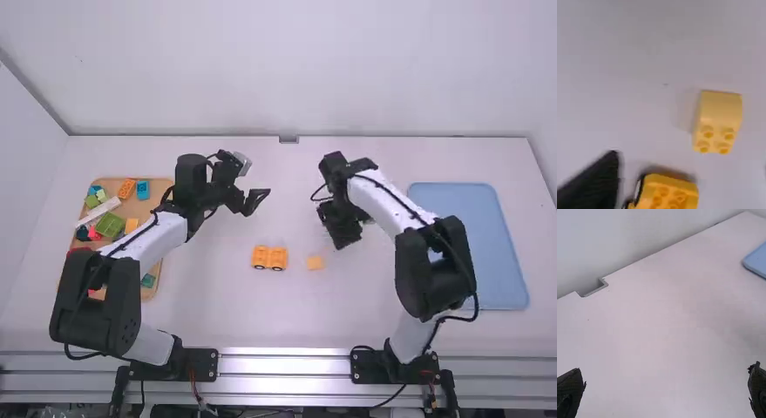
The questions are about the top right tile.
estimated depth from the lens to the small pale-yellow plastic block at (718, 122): 17.0cm
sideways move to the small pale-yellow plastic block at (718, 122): right 1.6cm
